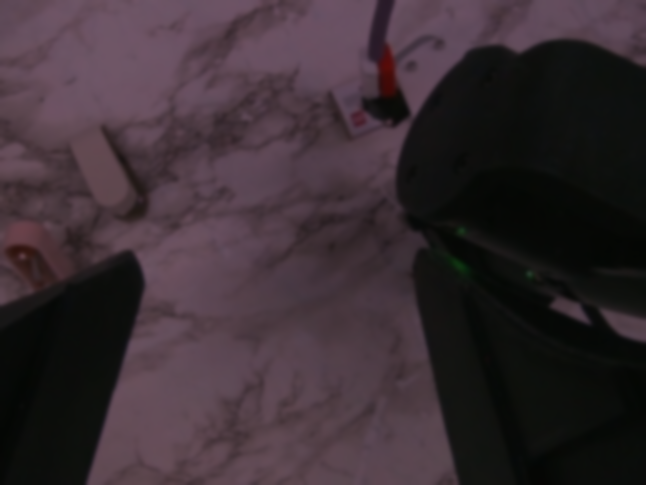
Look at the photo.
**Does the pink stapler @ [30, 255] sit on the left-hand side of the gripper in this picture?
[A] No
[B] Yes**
[B]

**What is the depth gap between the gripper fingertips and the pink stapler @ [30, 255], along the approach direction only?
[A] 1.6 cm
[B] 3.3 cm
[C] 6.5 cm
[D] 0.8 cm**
[C]

